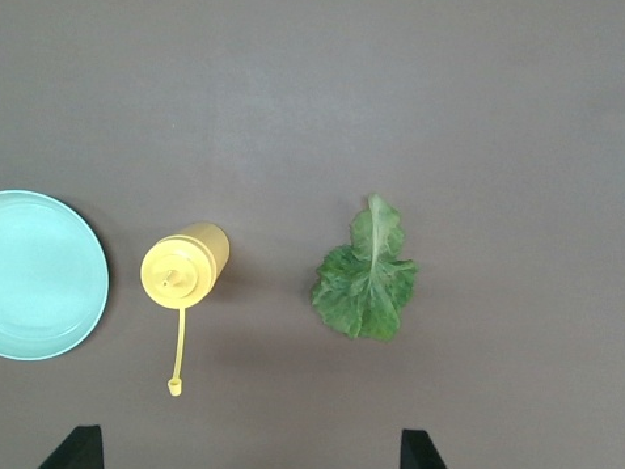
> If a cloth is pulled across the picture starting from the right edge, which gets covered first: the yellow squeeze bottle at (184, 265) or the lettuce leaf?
The lettuce leaf.
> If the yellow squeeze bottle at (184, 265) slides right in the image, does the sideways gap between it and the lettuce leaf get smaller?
Yes.
